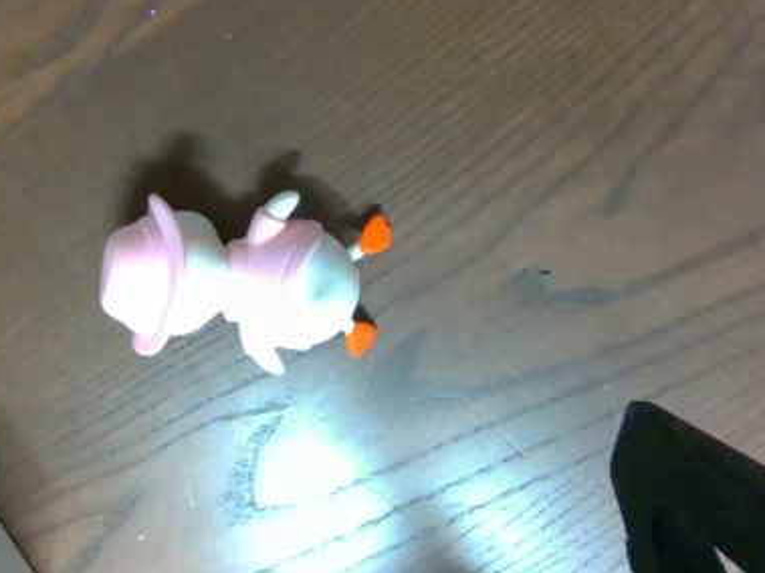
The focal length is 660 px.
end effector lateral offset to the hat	5.7 centimetres to the left
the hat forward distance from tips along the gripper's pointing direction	15.5 centimetres
